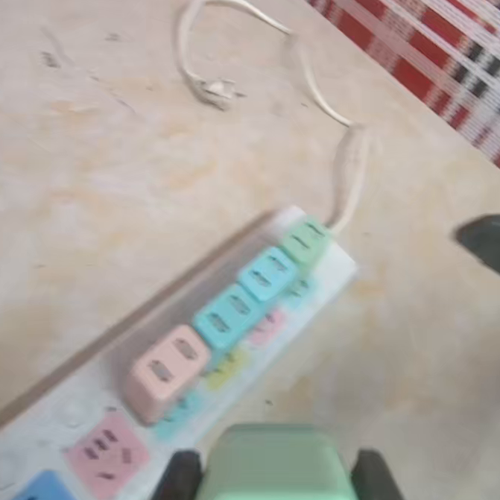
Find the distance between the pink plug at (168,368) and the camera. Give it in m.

around 0.274 meters

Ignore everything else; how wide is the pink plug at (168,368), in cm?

around 3.0 centimeters

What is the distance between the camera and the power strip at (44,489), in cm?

around 26.2 centimeters

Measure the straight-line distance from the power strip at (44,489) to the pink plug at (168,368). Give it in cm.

around 8.5 centimeters

